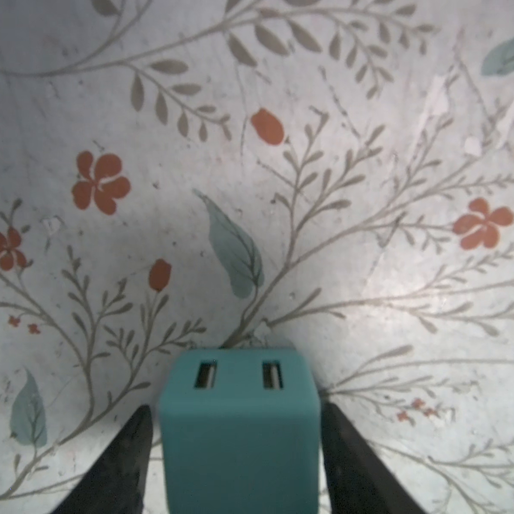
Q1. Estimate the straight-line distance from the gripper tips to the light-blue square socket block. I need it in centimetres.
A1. 2.8 cm

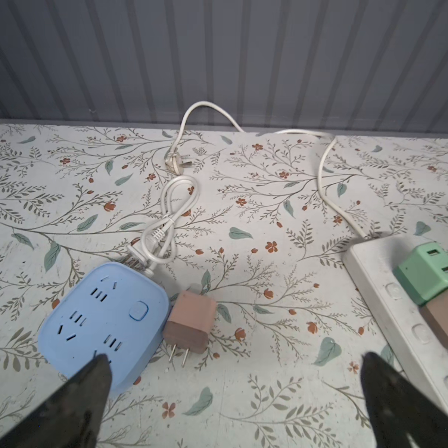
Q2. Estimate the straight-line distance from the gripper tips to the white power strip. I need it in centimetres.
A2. 24.9 cm

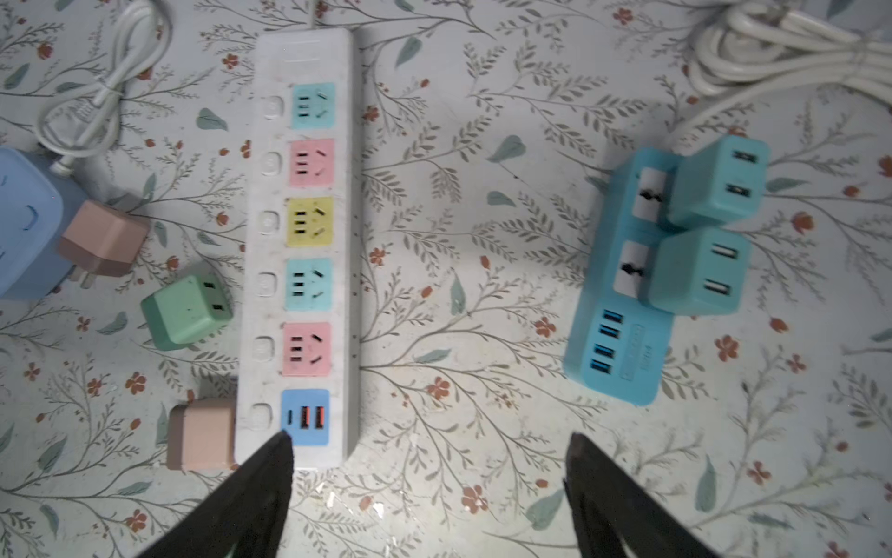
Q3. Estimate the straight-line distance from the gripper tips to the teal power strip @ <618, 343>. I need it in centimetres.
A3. 16.4 cm

